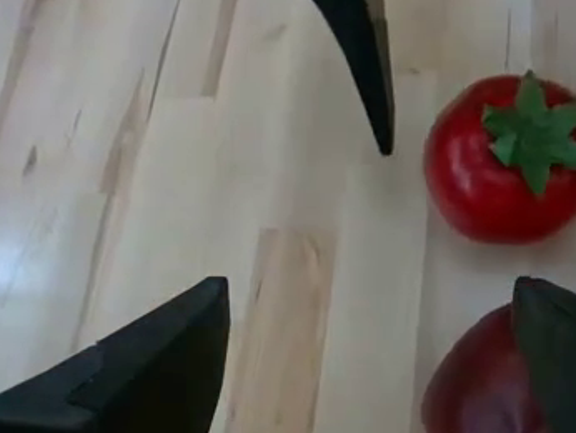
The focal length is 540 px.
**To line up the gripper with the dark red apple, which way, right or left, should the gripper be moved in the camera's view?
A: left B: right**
B

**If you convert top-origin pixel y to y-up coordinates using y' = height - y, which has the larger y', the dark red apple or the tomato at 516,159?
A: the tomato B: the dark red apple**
A

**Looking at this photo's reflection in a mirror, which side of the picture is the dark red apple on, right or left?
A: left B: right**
A

